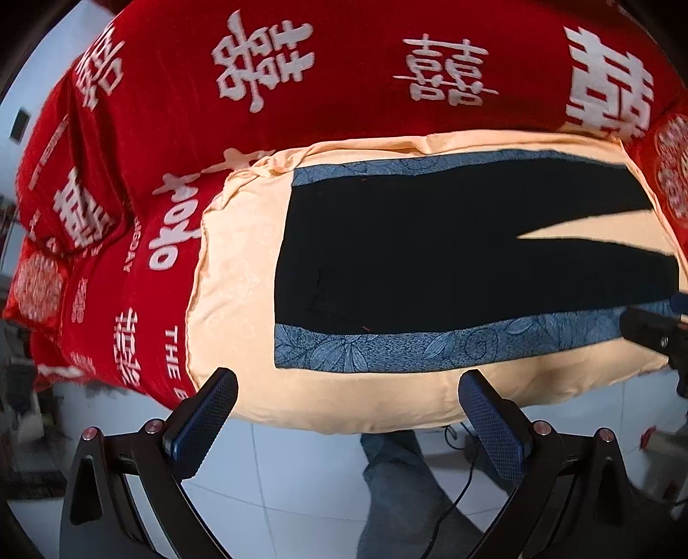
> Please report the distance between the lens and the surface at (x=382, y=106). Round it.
About 16 in.
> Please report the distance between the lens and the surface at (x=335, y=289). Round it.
About 15 in.
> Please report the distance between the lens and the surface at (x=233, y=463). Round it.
About 34 in.
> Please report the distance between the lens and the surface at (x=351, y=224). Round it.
About 16 in.
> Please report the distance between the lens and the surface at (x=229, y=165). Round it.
About 20 in.
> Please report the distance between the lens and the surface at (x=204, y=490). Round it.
About 34 in.
